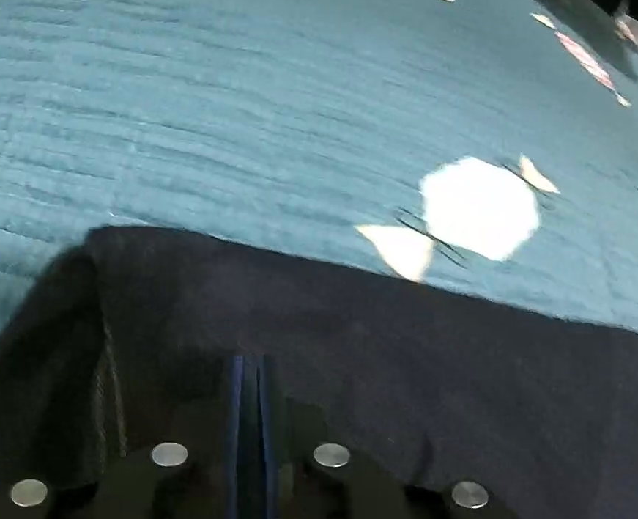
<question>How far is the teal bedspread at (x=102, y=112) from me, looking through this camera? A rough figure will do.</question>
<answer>Its depth is about 20 cm.</answer>
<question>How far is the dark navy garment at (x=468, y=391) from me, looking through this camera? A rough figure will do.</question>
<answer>Its depth is about 18 cm.</answer>
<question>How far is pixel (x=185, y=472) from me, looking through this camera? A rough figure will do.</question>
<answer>Its depth is about 7 cm.</answer>
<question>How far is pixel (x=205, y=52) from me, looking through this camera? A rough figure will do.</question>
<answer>Its depth is about 24 cm.</answer>
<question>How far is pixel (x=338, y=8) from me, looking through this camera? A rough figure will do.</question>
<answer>Its depth is about 32 cm.</answer>
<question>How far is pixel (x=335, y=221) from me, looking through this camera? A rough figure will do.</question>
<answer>Its depth is about 22 cm.</answer>
